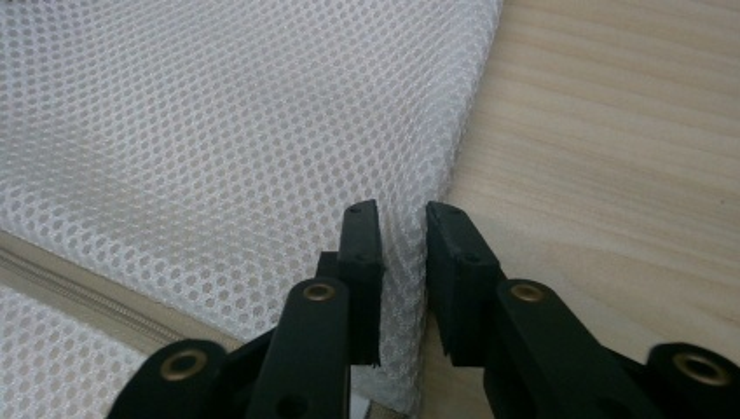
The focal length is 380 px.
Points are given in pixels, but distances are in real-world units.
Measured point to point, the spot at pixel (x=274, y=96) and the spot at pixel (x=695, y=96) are six inches apart.
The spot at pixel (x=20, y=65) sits six inches from the camera.
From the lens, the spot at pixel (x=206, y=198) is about four inches away.
